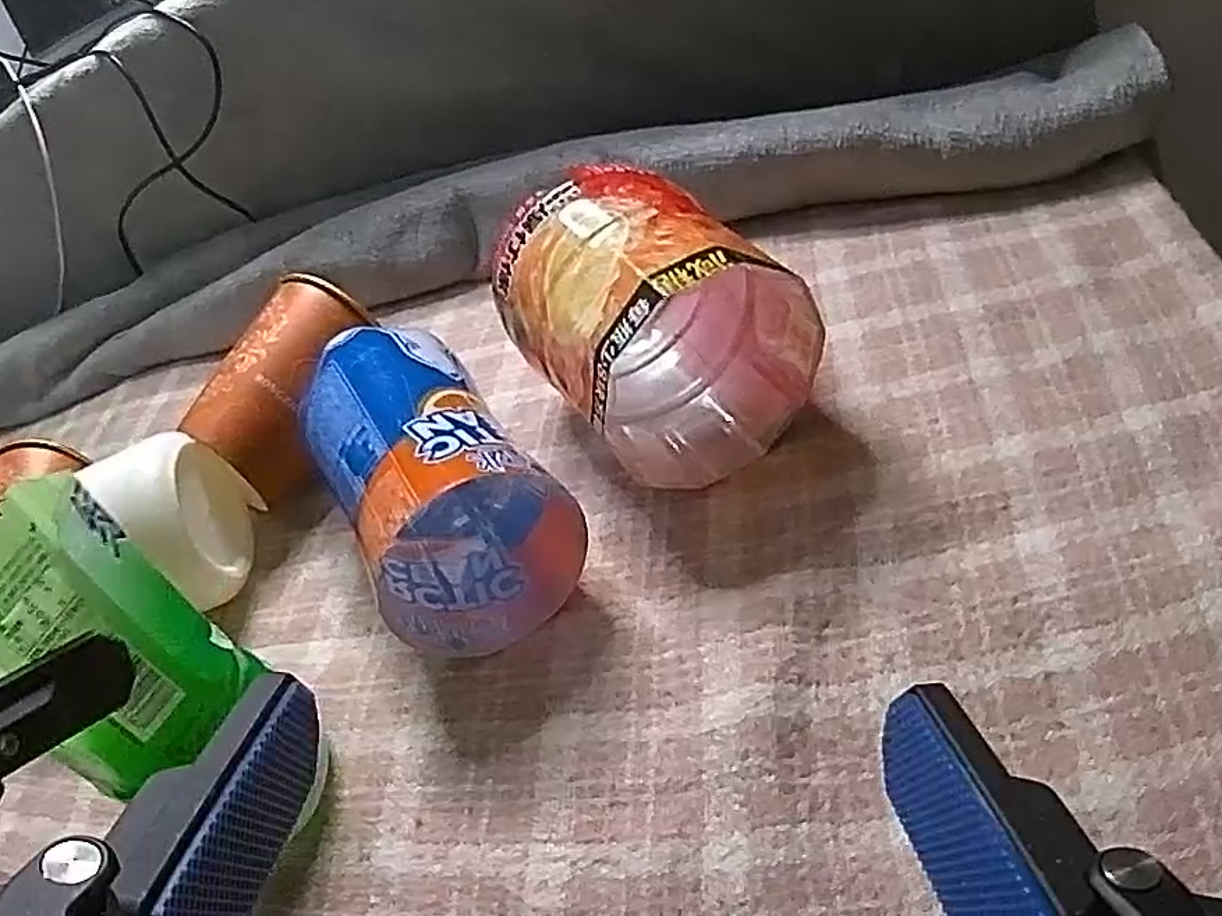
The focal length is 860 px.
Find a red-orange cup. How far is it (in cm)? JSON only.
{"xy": [659, 322], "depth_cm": 23.6}
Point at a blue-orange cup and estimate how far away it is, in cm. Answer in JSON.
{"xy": [450, 504], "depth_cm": 22.6}
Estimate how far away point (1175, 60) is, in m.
0.34
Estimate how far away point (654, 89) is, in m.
0.40
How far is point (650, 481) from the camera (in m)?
0.27
